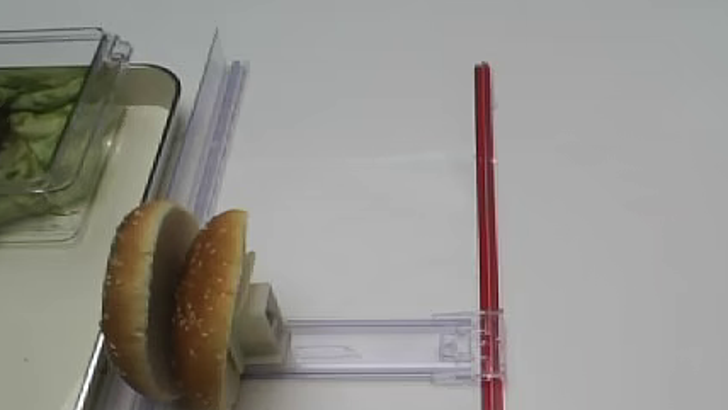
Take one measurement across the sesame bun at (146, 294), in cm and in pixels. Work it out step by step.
True span ≈ 8.0 cm
Endpoints: (136, 390), (157, 201)
Span in the image = √((157 - 136)² + (390 - 201)²) = 190 px
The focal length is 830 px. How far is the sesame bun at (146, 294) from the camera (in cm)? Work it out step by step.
Distance = focal length × true span / span in the image = 830 × 8.0 / 190 = 34.9 cm
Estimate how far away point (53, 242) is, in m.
0.463
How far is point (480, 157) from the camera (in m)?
0.502
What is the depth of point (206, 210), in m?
0.479
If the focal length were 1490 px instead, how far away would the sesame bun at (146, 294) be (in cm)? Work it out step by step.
Distance = focal length × true span / span in the image = 1490 × 8.0 / 190 = 62.7 cm
